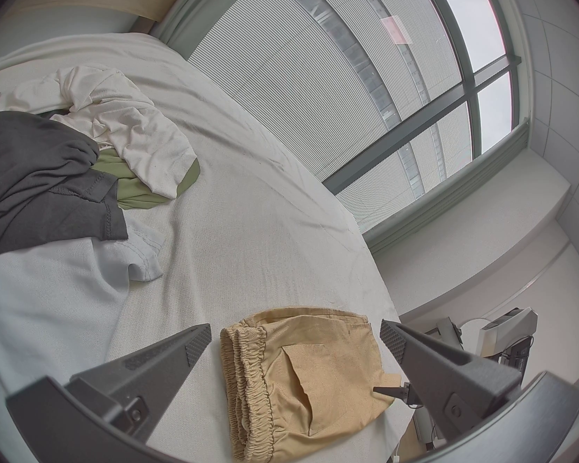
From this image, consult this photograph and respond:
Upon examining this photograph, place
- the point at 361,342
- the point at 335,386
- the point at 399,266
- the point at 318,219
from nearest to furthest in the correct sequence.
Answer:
the point at 335,386
the point at 361,342
the point at 318,219
the point at 399,266

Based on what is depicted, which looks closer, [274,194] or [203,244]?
[203,244]

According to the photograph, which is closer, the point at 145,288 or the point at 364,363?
the point at 145,288

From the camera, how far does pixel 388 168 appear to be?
1.364m

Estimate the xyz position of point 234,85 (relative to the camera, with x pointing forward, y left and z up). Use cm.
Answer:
(84.5, 31.9, 84.4)

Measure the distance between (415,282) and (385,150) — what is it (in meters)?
1.365

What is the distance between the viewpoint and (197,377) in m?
0.139

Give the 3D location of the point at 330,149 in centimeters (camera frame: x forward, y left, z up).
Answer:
(127.4, -30.9, 62.2)

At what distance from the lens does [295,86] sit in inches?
36.09

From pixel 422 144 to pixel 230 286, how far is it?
1764 mm

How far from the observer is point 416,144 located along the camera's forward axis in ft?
4.010

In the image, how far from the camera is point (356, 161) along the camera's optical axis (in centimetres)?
134.4

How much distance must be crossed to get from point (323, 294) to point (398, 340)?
0.362 m

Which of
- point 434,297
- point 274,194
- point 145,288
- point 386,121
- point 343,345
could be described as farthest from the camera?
point 434,297

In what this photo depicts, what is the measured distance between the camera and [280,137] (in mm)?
1139

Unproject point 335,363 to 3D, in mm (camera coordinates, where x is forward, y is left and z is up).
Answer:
(270, -81, -234)

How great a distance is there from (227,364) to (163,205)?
0.722ft

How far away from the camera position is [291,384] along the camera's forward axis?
17.5 cm

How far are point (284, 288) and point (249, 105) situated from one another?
109.3 cm

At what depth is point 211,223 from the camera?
0.273 metres

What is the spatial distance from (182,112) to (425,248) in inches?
87.54

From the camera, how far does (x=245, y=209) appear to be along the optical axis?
36.5 centimetres

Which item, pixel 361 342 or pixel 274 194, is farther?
pixel 274 194
